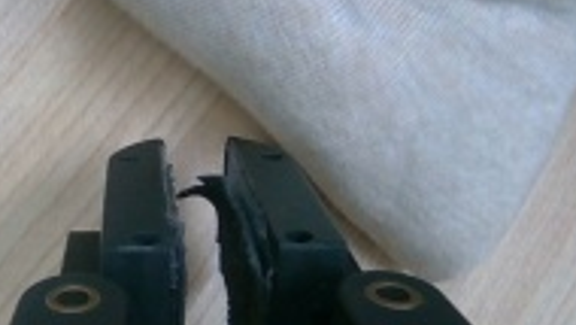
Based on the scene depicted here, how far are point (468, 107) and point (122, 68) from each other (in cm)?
5.9

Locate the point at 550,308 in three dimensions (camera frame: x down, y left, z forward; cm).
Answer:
(2.9, -5.0, 14.1)

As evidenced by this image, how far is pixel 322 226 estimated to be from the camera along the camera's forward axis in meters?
0.081

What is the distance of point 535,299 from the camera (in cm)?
14.0

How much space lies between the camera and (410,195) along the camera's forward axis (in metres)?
0.109

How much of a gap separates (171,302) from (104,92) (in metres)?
0.052

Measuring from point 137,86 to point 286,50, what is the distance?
0.099 feet

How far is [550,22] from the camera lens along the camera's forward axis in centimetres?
12.8

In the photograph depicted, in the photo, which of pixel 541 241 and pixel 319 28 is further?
pixel 541 241

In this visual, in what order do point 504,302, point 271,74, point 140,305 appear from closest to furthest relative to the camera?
1. point 140,305
2. point 271,74
3. point 504,302

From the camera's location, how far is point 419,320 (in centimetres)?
7.1

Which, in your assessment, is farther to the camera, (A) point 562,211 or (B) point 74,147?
(A) point 562,211

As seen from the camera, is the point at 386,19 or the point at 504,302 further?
the point at 504,302

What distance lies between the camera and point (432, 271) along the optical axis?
0.373ft

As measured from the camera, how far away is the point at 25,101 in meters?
0.109

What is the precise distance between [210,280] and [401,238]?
0.031 m

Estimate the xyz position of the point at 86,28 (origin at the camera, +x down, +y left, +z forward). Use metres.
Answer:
(-0.024, 0.036, 0.114)

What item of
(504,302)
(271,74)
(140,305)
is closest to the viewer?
(140,305)

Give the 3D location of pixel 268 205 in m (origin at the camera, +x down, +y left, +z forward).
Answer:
(0.005, 0.003, 0.083)

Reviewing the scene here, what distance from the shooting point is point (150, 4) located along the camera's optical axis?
9.9 cm

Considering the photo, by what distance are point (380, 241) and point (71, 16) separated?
0.065m

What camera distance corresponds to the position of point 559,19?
12.9 centimetres
